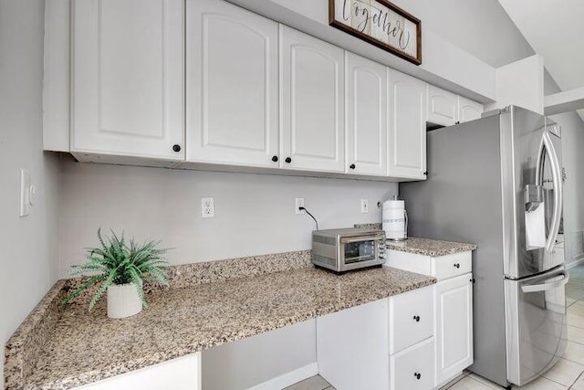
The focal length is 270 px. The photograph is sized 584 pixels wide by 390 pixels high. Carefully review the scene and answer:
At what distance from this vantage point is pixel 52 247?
1.05 metres

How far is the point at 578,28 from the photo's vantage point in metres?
3.30

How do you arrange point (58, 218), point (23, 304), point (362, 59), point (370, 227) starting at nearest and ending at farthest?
point (23, 304), point (58, 218), point (362, 59), point (370, 227)

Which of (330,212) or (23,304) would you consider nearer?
(23,304)

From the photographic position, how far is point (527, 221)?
1725 mm

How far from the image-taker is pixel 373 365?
145 centimetres

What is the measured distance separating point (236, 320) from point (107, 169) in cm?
91

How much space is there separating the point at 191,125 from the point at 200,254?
69cm

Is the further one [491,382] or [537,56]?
[537,56]

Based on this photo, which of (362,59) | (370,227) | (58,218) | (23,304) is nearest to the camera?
(23,304)

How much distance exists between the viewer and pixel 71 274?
117 centimetres

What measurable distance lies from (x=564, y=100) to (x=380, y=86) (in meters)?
3.00

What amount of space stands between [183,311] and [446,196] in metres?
1.88

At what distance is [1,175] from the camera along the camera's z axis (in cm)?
62

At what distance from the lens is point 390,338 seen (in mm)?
1384

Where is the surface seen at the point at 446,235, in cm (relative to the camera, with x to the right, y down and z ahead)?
(113, 29, 200)

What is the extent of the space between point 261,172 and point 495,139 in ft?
4.95

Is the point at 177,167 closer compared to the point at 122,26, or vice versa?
the point at 122,26

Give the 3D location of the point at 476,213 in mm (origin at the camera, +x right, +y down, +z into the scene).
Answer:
(1239, 122, 1825)

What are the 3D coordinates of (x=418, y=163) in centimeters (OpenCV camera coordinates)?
(94, -24, 203)

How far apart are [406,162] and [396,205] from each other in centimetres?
32

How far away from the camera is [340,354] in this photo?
1.67 m

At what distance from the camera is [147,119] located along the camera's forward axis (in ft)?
3.53
